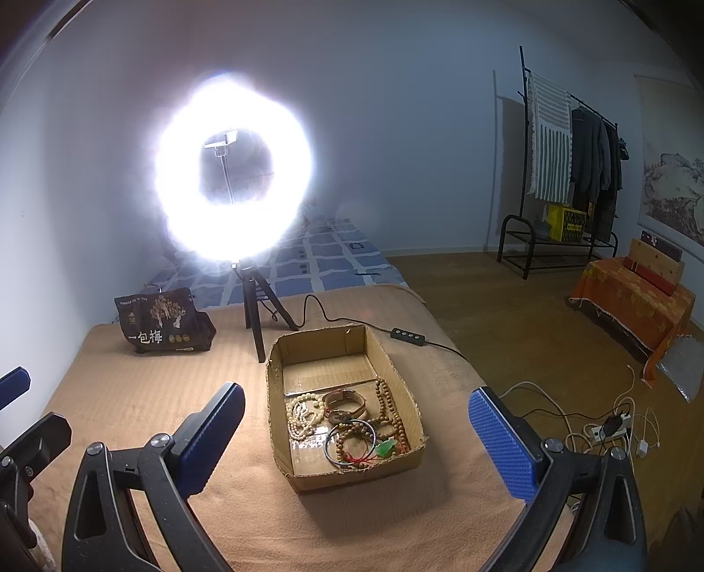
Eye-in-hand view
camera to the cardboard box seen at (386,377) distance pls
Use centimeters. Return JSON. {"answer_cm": 39.9}
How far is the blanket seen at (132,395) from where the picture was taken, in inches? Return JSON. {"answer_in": 14.9}
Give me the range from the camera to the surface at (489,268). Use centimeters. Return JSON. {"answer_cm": 173.2}
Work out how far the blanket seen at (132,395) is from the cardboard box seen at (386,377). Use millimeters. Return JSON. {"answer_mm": 492}
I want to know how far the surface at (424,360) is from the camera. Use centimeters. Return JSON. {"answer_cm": 48.1}
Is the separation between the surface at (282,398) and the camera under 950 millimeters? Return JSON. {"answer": true}
